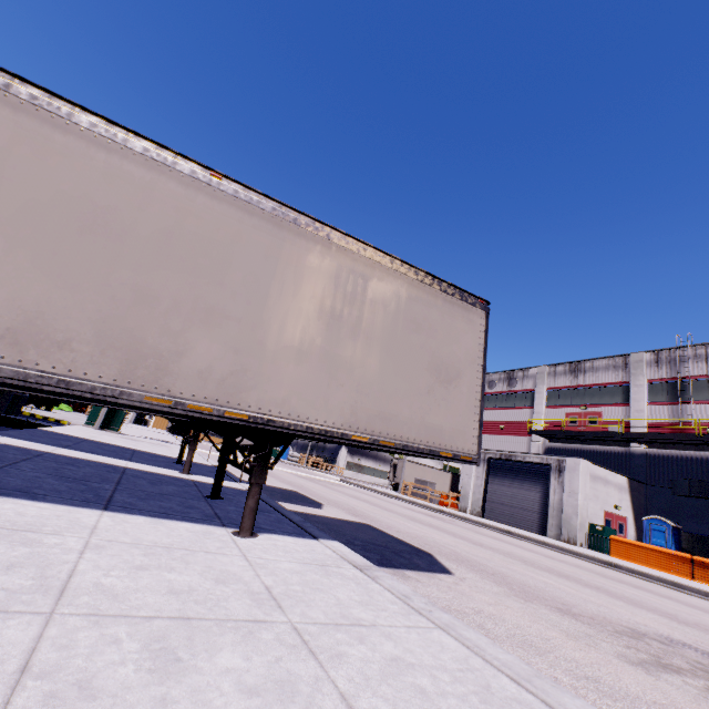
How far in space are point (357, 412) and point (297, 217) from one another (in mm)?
2708

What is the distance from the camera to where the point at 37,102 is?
347 centimetres

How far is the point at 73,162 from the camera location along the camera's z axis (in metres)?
3.56

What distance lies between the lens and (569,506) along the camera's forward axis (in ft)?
68.4

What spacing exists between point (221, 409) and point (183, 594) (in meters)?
1.90

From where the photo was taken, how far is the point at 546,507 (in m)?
22.5

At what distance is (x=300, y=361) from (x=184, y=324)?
4.51ft

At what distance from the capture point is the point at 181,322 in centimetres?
381

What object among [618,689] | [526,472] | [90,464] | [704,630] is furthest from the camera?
[526,472]

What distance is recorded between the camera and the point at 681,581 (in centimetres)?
1395

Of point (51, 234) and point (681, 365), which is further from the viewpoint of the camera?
point (681, 365)

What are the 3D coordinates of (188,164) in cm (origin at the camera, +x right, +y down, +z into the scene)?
(-194, -223, 416)

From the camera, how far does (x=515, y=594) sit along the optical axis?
5.76m

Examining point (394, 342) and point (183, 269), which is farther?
point (394, 342)

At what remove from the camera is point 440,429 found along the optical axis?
5.37 m

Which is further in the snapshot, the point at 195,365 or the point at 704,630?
the point at 704,630

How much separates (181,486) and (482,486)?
2517cm

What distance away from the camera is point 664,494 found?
23.8 metres

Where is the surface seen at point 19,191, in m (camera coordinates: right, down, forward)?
(-3.12, -1.52, 3.30)

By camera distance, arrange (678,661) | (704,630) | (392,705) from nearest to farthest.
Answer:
(392,705) < (678,661) < (704,630)

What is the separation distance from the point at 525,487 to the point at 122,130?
89.3 ft

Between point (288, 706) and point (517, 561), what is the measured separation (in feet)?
34.5

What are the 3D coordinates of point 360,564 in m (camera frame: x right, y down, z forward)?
(0.07, 2.34, 3.95)
